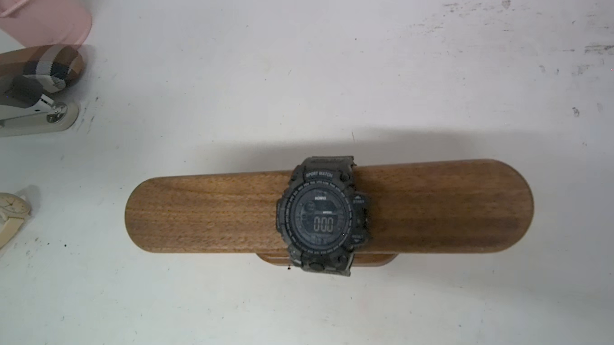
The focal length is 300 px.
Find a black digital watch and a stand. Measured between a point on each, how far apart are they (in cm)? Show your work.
Black digital watch: pixel (326, 216), depth ≈ 16.7 cm
Stand: pixel (220, 211), depth ≈ 19.8 cm
Gap across the image ≈ 6.9 cm
Depth gap = 19.8 - 16.7 = 3.1 cm
Straight-line distance = √(gap across the image² + depth gap²) = √(6.9² + 3.1²) = 7.6 cm
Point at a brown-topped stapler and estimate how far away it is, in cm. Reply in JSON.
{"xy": [18, 91], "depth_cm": 32.9}
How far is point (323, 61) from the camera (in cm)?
32.5
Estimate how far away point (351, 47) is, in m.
0.323
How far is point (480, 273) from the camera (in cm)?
23.1
